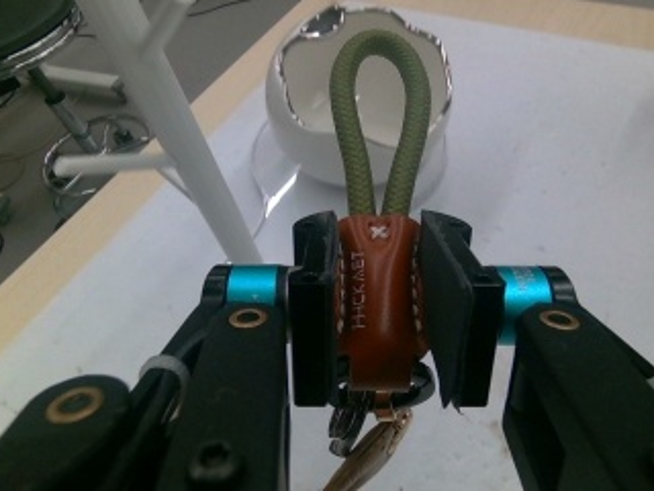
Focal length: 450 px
<question>Measure the straight-line distance from the spot at pixel (48, 254) to the spot at pixel (303, 88).
A. 138 millimetres B. 515 millimetres C. 266 millimetres</question>
<answer>C. 266 millimetres</answer>
<question>Find the depth of the spot at pixel (287, 224).
A. 334 millimetres B. 78 millimetres C. 162 millimetres D. 38 millimetres</question>
<answer>A. 334 millimetres</answer>
<question>Less than 50 millimetres from the camera: is that where the spot at pixel (366, 232) is?
A. No B. Yes</question>
<answer>A. No</answer>
<question>Find the distance between the spot at pixel (131, 50) and the camera.
A. 20 millimetres B. 41 millimetres C. 175 millimetres D. 85 millimetres</question>
<answer>C. 175 millimetres</answer>
